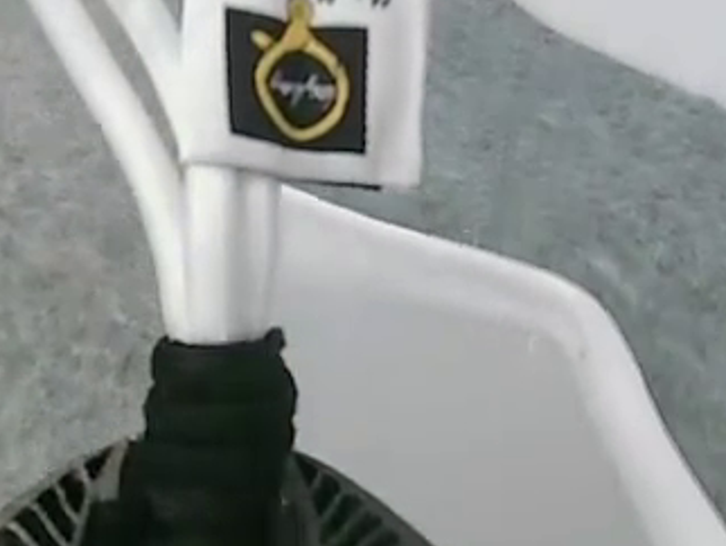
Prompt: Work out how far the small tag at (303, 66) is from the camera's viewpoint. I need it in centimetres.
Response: 11.3 cm.

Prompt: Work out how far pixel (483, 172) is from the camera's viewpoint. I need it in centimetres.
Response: 37.3 cm.

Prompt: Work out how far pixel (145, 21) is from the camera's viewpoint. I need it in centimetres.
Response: 11.9 cm.

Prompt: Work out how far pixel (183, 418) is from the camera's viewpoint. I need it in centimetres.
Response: 11.8 cm.

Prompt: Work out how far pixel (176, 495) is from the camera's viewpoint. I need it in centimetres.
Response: 11.8 cm.

